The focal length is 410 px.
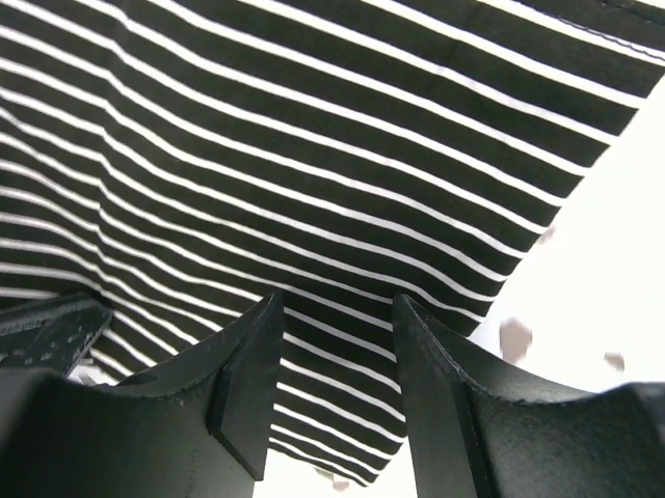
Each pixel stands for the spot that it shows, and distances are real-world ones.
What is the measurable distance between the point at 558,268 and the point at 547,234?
0.013 meters

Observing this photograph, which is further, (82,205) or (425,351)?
(82,205)

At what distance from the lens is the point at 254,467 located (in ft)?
0.330

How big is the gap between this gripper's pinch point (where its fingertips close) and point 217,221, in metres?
0.054

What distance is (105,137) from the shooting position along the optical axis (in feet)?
0.496

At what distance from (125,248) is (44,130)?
5.3cm

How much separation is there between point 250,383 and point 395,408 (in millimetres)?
90

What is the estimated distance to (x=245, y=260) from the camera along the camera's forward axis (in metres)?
0.156

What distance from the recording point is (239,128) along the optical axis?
5.35 inches

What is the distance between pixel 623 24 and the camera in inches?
4.10

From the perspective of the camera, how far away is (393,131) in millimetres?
128

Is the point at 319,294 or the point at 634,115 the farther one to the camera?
the point at 319,294

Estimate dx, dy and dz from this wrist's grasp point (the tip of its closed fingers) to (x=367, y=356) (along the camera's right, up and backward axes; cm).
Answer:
(1.2, -2.2, -1.2)

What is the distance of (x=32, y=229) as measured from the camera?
17.5cm

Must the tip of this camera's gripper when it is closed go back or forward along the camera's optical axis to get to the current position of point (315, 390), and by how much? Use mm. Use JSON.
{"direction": "forward", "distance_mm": 23}

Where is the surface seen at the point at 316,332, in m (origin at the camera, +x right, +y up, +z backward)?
(-0.010, -0.031, -0.162)

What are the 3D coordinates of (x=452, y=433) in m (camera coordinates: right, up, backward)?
(0.020, -0.031, -0.072)

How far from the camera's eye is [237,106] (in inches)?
5.24

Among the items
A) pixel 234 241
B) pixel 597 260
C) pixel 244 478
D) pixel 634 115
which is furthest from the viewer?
pixel 234 241

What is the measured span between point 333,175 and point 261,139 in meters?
0.027

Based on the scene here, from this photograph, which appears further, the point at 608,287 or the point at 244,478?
the point at 608,287

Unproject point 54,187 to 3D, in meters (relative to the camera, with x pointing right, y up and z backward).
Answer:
(-0.117, 0.028, -0.165)

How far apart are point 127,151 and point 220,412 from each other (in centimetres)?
11.6

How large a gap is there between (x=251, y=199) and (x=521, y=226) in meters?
0.091

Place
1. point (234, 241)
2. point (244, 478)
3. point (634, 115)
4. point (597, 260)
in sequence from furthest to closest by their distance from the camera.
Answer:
point (234, 241) → point (597, 260) → point (634, 115) → point (244, 478)

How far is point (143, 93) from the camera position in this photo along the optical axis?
139mm

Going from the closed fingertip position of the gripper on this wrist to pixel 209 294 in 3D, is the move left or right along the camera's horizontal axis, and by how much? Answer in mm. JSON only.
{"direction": "left", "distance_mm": 52}
